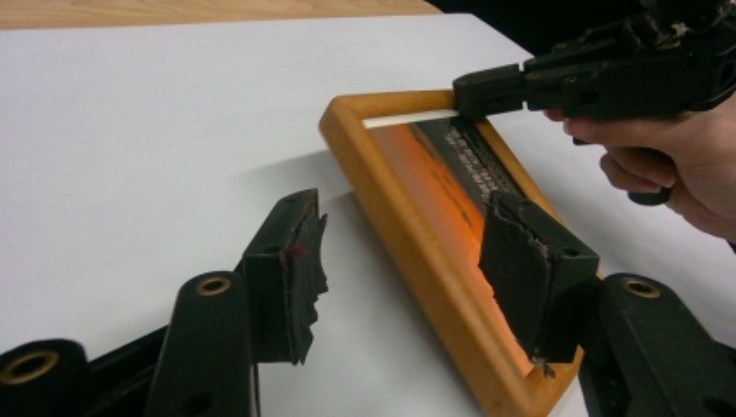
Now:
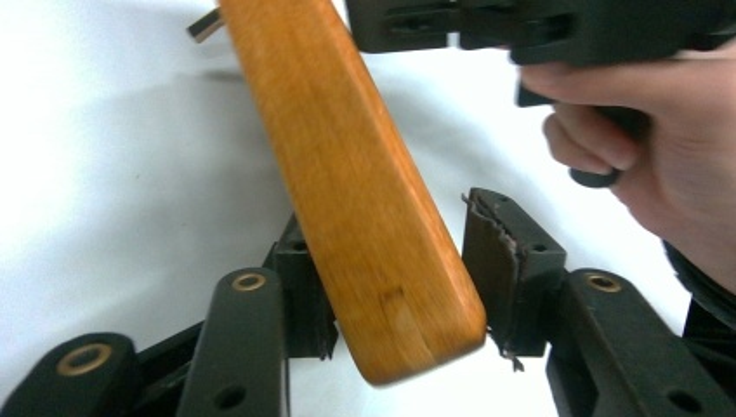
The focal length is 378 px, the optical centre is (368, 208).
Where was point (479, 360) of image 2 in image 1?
hidden
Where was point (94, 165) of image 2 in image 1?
hidden
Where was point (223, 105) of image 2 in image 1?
hidden
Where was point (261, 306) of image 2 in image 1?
on the gripper
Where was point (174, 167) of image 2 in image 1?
hidden
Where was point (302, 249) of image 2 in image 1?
on the gripper
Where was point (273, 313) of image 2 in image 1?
on the gripper
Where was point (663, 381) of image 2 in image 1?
on the gripper
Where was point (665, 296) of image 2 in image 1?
out of view
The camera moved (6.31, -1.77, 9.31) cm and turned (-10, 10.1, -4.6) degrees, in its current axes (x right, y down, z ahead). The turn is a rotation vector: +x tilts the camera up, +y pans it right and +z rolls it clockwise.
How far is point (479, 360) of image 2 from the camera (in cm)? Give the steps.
Match in image 1: hidden, so can't triangulate
Depth ≈ 16.8 cm
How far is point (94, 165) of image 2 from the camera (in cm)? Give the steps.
Match in image 1: hidden, so can't triangulate
Depth ≈ 13.6 cm
